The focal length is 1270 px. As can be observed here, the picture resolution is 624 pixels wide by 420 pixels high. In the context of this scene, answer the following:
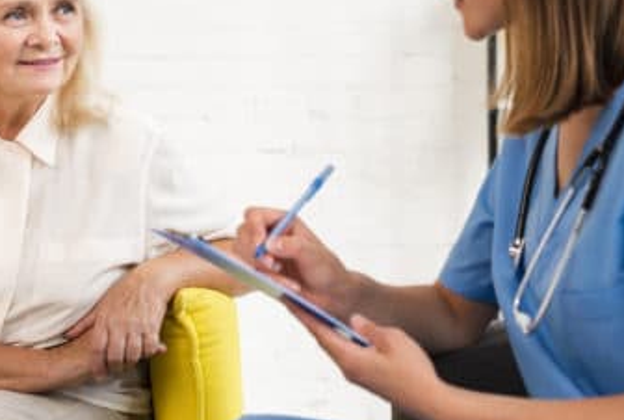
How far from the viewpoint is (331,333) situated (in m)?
1.28

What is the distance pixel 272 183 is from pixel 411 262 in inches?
15.2

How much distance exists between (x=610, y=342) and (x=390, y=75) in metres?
1.77

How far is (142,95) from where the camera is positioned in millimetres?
2974

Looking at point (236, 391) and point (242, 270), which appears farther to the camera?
point (236, 391)

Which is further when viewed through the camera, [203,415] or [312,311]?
[203,415]

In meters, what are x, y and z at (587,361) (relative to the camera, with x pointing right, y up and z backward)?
(0.28, -0.16, -1.32)

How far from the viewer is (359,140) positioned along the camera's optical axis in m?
3.01

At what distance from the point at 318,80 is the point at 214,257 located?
178 centimetres

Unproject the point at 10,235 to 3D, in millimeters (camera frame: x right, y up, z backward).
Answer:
(-448, -37, -1874)

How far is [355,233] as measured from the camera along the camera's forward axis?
3.04m

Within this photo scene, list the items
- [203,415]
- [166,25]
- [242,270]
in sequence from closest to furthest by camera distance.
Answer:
[242,270] < [203,415] < [166,25]

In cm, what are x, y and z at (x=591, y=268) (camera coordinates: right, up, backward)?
(28, -6, -127)

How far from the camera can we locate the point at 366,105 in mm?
2999

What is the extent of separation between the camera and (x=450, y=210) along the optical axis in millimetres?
3042

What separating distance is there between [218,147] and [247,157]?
7 cm

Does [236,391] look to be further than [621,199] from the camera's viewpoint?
Yes

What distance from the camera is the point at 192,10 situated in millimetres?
2947

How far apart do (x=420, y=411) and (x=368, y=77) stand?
1815 millimetres

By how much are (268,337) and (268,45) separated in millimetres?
701

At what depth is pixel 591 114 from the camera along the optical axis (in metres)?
1.36

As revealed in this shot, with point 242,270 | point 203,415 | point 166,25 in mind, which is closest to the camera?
point 242,270

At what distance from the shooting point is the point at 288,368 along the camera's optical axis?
3087 millimetres
